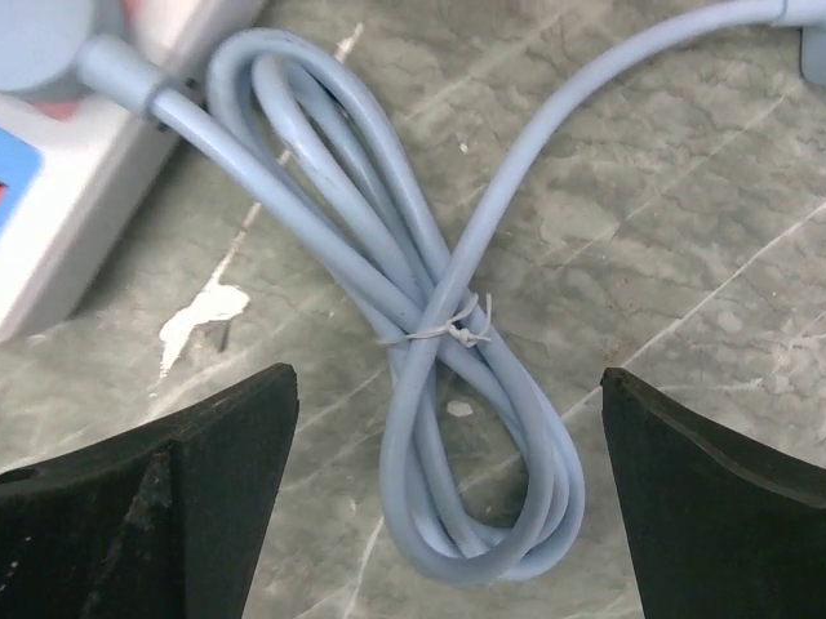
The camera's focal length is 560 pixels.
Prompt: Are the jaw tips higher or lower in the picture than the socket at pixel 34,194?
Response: Lower

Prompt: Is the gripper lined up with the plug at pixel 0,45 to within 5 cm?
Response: Nope

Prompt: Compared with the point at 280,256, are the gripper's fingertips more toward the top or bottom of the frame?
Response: Bottom

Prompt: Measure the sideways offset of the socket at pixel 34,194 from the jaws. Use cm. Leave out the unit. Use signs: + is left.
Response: 9.2

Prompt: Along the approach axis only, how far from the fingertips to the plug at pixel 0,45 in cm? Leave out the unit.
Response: 2.3

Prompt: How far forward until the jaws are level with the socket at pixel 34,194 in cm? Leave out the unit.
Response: 1.7

